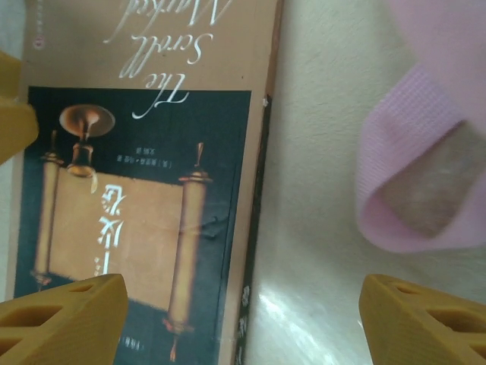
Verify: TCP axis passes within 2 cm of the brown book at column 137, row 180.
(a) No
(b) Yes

(a) No

